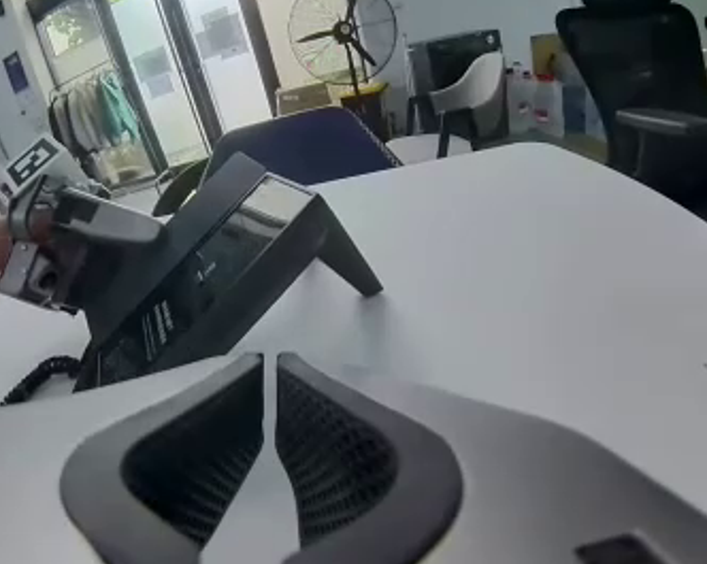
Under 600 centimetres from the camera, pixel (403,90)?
yes

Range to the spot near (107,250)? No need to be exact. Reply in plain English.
Maybe 22 centimetres.

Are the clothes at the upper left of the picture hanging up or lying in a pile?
The clothes are hanging up on a rail.

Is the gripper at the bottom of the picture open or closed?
It is almost fully closed, with only a narrow gap between its two fingers.

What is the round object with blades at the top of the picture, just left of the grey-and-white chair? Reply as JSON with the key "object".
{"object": "fan"}

